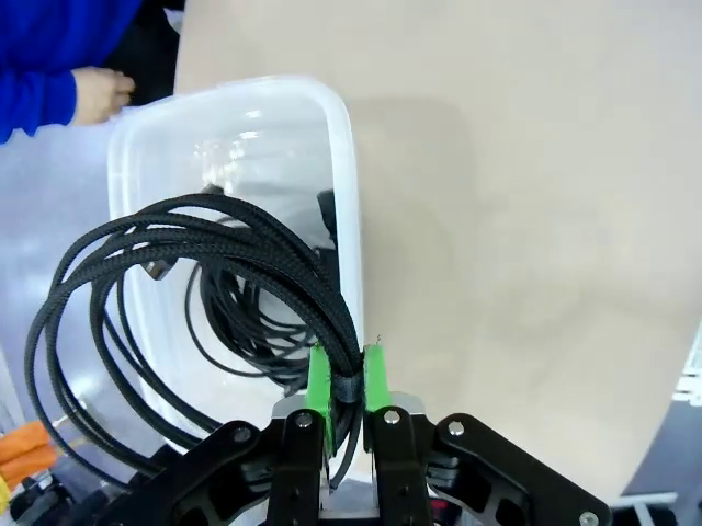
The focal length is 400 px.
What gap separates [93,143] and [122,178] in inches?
64.71

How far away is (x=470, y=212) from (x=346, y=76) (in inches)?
6.57

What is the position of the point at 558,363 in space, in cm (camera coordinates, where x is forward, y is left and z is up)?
(35.0, -20.7, -9.3)

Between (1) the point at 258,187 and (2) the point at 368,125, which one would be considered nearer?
(2) the point at 368,125

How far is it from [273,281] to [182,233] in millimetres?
34

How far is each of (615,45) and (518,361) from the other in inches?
12.57

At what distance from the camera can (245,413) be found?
1.376ft

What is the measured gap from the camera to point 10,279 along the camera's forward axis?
2.003 meters

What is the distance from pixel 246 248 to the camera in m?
0.124

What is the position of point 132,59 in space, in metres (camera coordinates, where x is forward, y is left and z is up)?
(0.508, 0.350, 0.337)

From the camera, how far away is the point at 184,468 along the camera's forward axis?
8.4 cm

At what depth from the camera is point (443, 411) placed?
0.393 m

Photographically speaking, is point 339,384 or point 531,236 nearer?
point 339,384

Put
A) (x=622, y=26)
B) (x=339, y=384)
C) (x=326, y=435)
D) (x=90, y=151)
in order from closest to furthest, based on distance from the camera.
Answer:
(x=326, y=435) → (x=339, y=384) → (x=622, y=26) → (x=90, y=151)

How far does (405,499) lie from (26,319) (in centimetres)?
294.7

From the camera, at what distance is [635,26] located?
0.250m

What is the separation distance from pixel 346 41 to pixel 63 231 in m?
2.042

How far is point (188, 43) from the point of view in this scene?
362 millimetres

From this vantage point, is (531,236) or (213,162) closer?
(531,236)

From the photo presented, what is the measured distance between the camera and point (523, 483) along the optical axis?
0.257 ft

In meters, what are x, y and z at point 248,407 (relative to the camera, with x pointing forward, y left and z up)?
(0.423, 0.115, -0.156)

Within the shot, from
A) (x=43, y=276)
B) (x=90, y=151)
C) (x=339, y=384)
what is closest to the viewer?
(x=339, y=384)

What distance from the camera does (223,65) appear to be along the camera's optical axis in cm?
35.9
